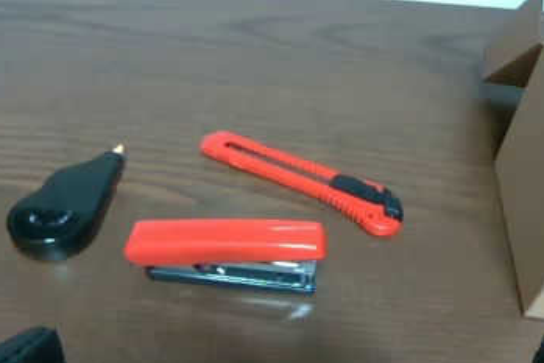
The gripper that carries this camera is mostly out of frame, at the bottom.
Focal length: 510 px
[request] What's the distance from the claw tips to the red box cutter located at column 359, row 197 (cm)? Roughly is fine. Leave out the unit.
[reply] 23
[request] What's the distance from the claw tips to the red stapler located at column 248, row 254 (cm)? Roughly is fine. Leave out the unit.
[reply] 16
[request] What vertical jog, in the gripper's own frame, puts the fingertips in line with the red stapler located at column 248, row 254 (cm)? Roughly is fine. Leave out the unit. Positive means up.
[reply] -7
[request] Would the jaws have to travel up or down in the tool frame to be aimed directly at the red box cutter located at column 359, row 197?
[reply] down
